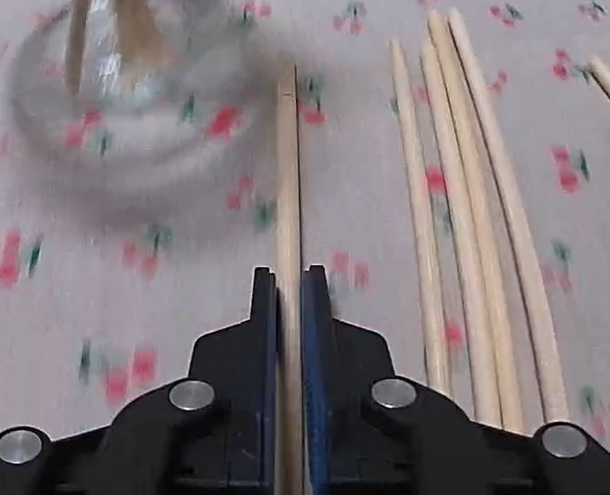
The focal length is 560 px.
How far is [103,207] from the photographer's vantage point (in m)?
0.143

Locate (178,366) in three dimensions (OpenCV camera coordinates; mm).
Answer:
(-29, 29, 126)

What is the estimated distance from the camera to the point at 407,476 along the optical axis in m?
0.072

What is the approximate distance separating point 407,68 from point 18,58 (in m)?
0.133

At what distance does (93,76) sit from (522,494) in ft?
0.496

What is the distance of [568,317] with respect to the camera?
5.26 inches

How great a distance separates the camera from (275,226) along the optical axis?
5.65 inches

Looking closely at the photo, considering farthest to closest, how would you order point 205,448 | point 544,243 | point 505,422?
1. point 544,243
2. point 505,422
3. point 205,448

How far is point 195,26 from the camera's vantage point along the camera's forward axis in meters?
0.158

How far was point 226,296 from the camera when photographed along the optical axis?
135mm

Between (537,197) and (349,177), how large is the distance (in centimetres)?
5.5

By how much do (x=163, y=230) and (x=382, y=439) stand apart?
86 millimetres

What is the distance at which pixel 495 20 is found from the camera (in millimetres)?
180

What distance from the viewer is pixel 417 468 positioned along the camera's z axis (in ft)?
0.224

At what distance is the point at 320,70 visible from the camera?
0.550 ft

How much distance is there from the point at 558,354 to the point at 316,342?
69mm

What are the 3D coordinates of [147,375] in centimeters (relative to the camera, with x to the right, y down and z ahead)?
(-3.6, 3.1, 12.5)

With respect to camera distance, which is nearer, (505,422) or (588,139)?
(505,422)

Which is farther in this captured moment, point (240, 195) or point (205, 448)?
point (240, 195)

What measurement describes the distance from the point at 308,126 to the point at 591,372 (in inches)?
4.10

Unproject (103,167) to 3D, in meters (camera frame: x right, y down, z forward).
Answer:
(-0.057, -0.021, 0.149)

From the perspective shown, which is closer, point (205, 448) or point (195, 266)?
point (205, 448)

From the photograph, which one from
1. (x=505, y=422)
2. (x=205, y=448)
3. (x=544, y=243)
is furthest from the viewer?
(x=544, y=243)
